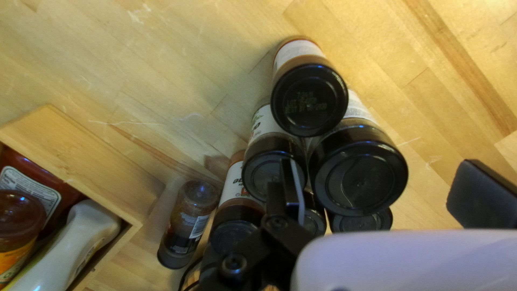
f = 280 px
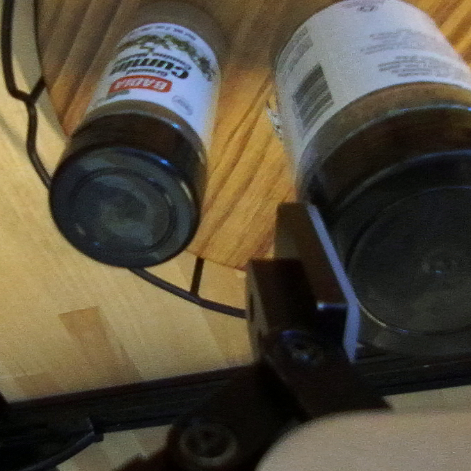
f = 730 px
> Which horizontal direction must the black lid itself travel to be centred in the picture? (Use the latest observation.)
right
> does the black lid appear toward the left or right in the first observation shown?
right
